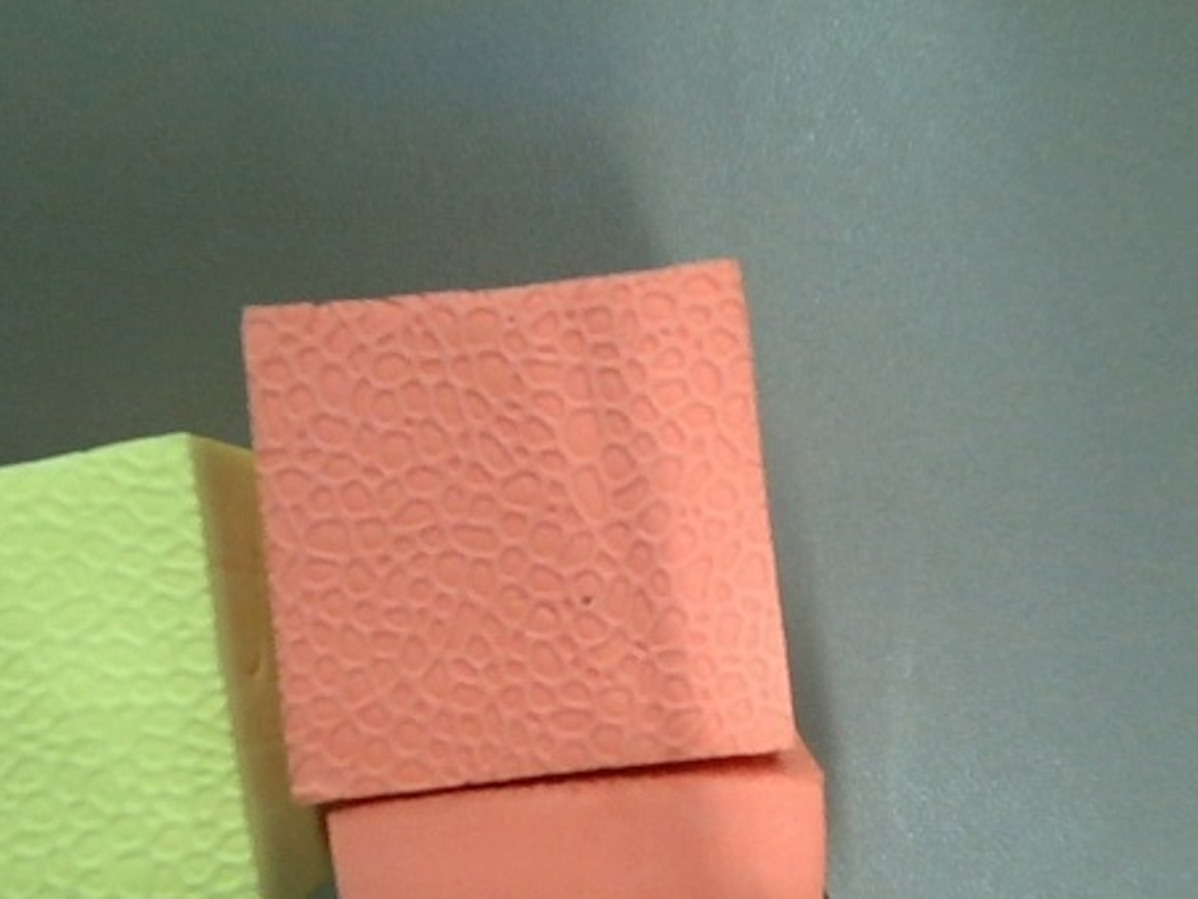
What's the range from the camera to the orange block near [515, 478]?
About 11.9cm.
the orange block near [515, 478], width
About 5.8cm.
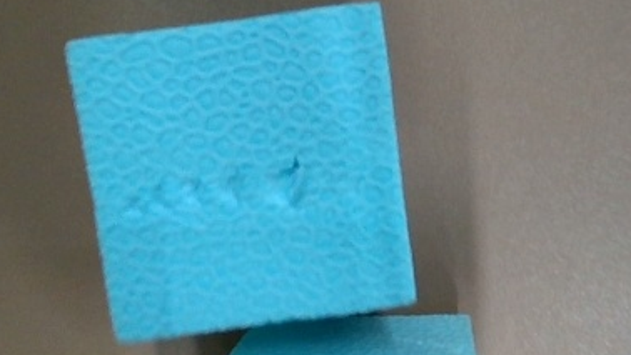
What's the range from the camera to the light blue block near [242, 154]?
About 12.8cm.
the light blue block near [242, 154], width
About 6.1cm.
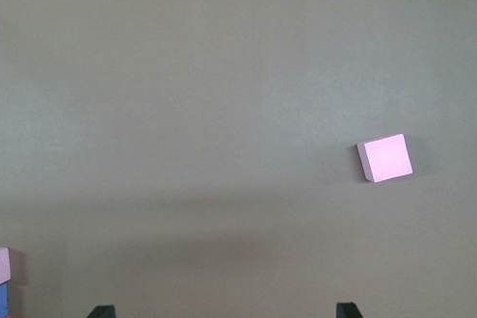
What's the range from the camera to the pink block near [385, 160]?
About 57.5cm.
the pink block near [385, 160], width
About 6.7cm.
